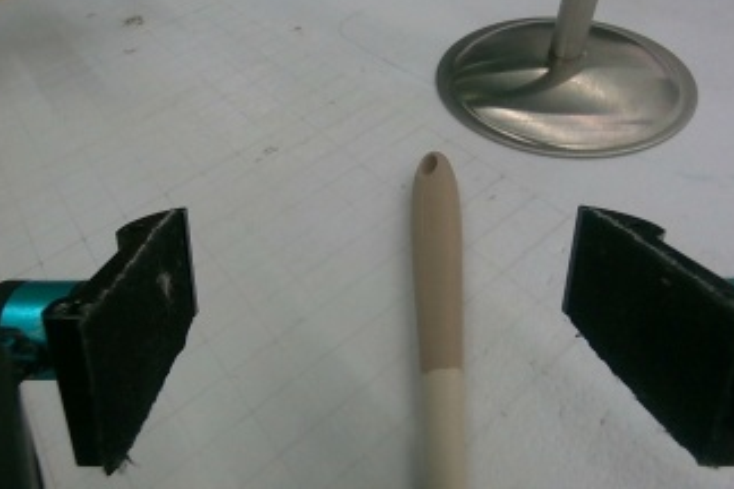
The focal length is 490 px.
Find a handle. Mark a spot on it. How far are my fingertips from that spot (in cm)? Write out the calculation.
Where the fingertips would meet: pixel (367, 245), depth ≈ 11.2 cm
Handle: pixel (436, 213), depth ≈ 22.0 cm
Forward = object depth - fingertip depth = 22.0 - 11.2 = 10.8 cm
Right of the fingertips ≈ 3.9 cm
Down from the fingertips ≈ -0.8 cm
Total distance = √(forward² + right² + down²) = √(10.8² + 3.9² + (-0.8)²) = 11.5 cm
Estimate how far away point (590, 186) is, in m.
0.24
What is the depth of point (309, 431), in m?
0.18
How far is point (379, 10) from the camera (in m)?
0.39
